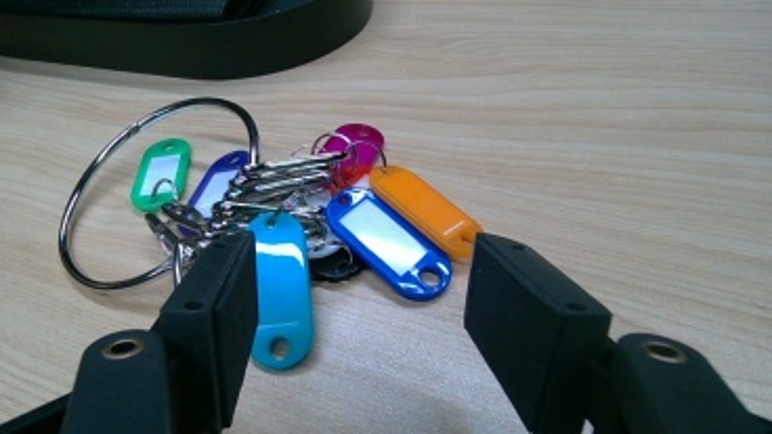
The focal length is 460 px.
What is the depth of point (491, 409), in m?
0.12
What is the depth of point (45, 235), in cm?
18.3
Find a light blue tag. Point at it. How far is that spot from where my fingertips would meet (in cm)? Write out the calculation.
Where the fingertips would meet: pixel (362, 278), depth ≈ 11.2 cm
Light blue tag: pixel (282, 284), depth ≈ 13.6 cm
Forward = object depth − fingertip depth = 13.6 − 11.2 = 2.4 cm
Right of the fingertips ≈ -2.2 cm
Down from the fingertips ≈ 0.3 cm
Distance = √(forward² + right² + down²) = √(2.4² + (-2.2)² + 0.3²) = 3.3 cm
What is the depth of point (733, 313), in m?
0.13
